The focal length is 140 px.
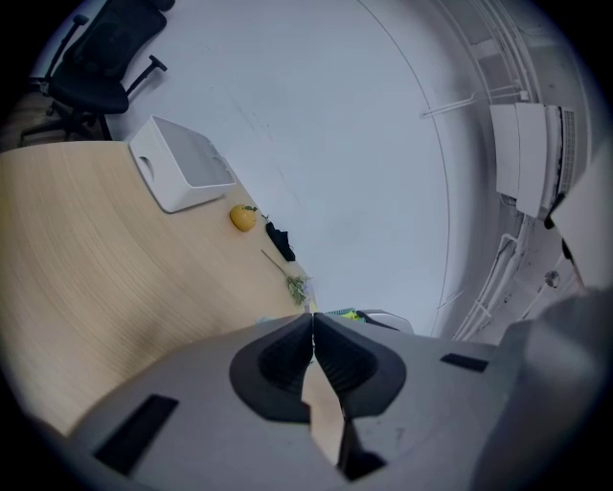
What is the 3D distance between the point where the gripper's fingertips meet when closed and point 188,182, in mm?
294

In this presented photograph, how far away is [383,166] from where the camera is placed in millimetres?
768

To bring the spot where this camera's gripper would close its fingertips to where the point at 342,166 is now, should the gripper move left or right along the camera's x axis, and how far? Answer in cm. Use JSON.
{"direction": "right", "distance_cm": 17.5}

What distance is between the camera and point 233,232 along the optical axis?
0.436 meters

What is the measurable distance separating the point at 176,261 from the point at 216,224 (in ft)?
0.627

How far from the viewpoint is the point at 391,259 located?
1112mm

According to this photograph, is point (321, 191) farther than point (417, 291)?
No

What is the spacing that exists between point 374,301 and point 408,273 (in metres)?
0.440

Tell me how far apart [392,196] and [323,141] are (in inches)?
22.08

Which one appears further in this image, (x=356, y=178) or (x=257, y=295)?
(x=356, y=178)

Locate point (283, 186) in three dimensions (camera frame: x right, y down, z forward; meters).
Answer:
(-0.142, -0.316, 0.759)

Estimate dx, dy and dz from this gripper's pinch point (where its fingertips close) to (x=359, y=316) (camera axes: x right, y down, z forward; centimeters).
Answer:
(5.4, 3.8, 5.4)

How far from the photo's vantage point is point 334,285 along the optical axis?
114.5 cm

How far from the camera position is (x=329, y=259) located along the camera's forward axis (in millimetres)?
1019

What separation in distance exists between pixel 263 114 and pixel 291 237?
2.323ft

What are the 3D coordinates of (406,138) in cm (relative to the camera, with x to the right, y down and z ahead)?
(61.4, -66.9, 69.6)

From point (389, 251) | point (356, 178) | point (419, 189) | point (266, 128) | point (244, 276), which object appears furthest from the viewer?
point (389, 251)

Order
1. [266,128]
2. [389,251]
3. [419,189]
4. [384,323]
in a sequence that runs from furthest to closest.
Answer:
1. [389,251]
2. [419,189]
3. [266,128]
4. [384,323]

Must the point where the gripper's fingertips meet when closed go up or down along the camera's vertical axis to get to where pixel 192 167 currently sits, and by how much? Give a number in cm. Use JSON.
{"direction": "up", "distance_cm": 21.2}

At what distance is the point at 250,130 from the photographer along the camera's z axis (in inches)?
23.59

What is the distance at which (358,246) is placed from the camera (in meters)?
1.006

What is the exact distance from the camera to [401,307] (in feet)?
4.957

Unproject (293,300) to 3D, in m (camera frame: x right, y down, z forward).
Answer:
(-0.070, 0.247, 0.603)

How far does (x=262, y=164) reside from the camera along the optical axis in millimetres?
689

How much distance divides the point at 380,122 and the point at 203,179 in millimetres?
939

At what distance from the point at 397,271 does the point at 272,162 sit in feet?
4.292

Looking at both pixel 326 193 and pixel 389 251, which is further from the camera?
pixel 389 251
